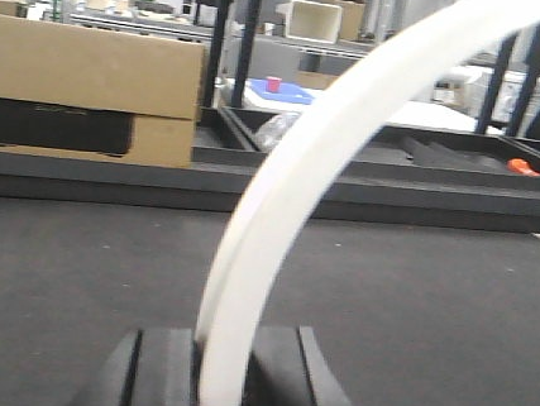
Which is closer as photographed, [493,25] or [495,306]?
[493,25]

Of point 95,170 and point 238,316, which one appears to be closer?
point 238,316

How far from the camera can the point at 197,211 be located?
3.582 ft

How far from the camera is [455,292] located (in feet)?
3.29

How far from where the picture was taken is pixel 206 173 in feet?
3.47

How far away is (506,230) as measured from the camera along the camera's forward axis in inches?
50.97

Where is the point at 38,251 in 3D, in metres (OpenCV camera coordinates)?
(-0.326, 0.068, 0.859)

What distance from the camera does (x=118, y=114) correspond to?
100.0 cm

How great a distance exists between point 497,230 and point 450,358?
53.9 cm

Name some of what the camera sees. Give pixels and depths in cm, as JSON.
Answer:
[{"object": "white pipe", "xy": [348, 92], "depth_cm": 10.5}]

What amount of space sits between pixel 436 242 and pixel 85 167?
2.121 feet

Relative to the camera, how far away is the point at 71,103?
38.01 inches

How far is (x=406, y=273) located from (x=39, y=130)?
631 mm

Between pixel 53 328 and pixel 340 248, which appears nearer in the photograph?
pixel 53 328

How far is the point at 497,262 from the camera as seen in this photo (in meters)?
1.16

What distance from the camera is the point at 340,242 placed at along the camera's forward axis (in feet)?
3.62

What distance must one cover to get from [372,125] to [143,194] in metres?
0.96

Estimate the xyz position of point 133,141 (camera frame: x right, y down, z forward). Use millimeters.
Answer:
(-227, -103, 1022)
